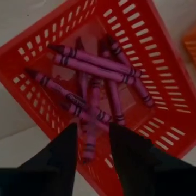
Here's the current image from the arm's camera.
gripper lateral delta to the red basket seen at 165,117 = right by 8.1 cm
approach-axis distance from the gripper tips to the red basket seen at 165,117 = 7.2 cm
